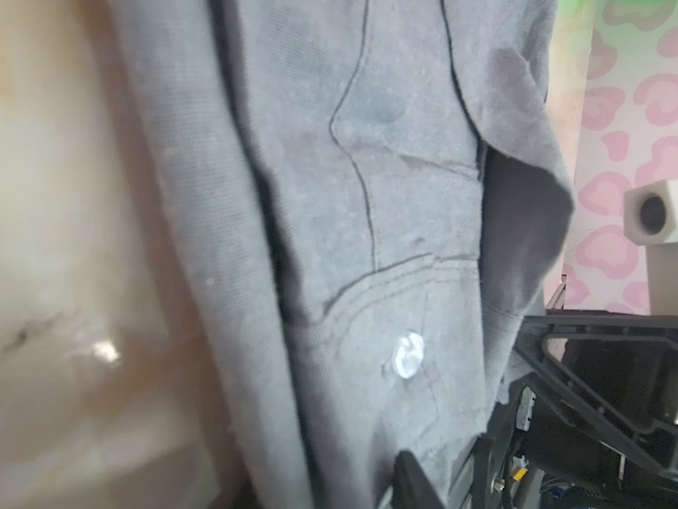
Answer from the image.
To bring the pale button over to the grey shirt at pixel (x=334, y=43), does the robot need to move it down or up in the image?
up

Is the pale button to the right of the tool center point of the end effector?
yes

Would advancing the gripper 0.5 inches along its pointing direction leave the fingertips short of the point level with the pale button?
yes

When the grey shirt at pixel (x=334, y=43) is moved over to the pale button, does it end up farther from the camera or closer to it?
farther

